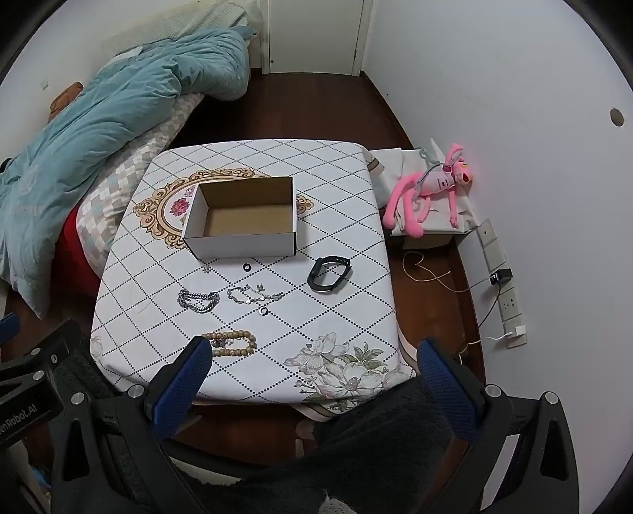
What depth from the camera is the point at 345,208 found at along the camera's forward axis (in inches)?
18.41

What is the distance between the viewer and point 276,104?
1.440 meters

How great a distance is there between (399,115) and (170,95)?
1.315 meters

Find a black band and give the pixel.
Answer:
(329,274)

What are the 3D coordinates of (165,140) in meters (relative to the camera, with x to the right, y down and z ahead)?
(-0.475, -0.411, 0.594)

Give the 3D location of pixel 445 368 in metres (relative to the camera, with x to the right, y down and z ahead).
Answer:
(0.050, 0.039, 0.079)

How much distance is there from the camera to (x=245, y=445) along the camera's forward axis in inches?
23.97

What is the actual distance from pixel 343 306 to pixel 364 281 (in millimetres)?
57

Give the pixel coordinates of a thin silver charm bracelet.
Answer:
(256, 295)

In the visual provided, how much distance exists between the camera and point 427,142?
1.015m

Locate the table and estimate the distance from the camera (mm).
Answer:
(348,308), 380 mm

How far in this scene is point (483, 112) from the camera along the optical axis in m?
0.568

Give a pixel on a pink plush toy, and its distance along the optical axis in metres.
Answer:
[432, 189], 0.809 metres

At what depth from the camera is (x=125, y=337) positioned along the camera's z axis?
32.3 cm

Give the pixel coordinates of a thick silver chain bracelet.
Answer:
(198, 301)

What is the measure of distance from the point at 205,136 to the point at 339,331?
4.796 ft

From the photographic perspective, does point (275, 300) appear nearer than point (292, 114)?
Yes

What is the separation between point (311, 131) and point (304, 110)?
29.4 cm

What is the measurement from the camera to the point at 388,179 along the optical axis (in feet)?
2.835

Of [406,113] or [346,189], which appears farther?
[406,113]

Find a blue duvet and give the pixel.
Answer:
(90,130)

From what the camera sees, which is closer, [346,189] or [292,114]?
[346,189]

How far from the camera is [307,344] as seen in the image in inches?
13.85
